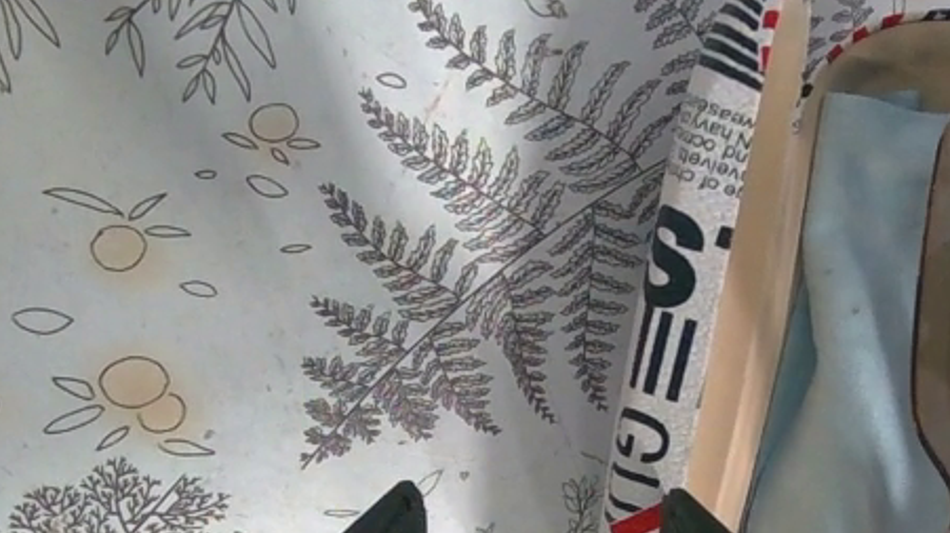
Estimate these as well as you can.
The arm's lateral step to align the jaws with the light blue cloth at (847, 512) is 60 mm to the right.
